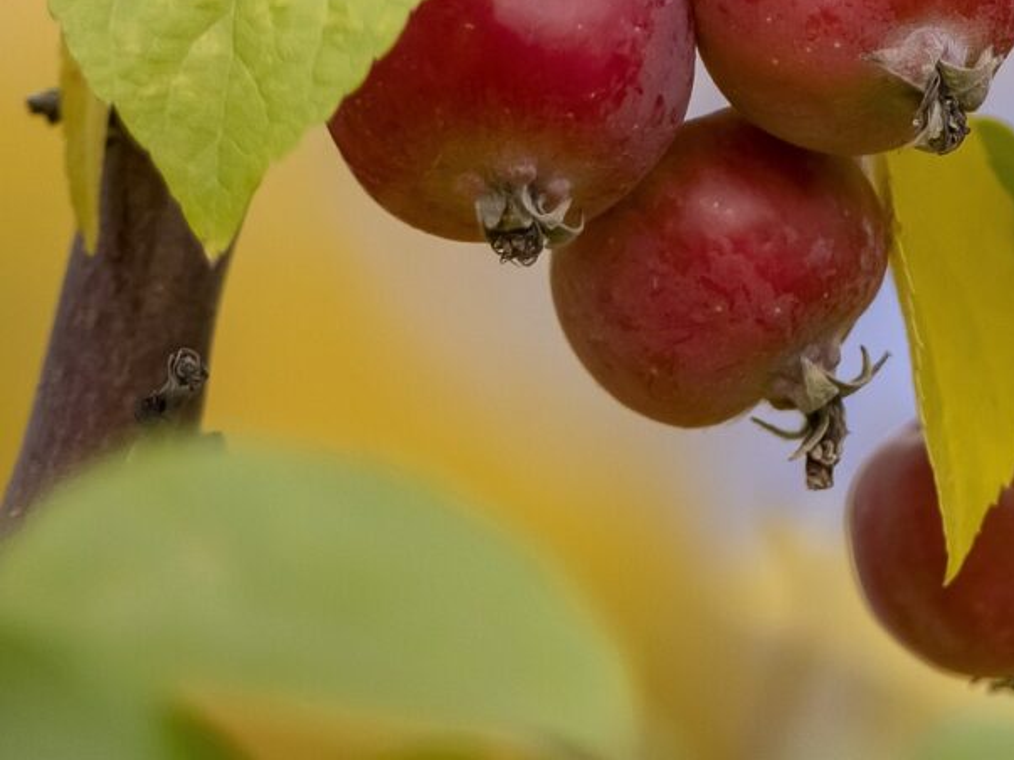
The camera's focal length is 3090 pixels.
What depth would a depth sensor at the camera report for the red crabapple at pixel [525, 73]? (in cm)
20.3
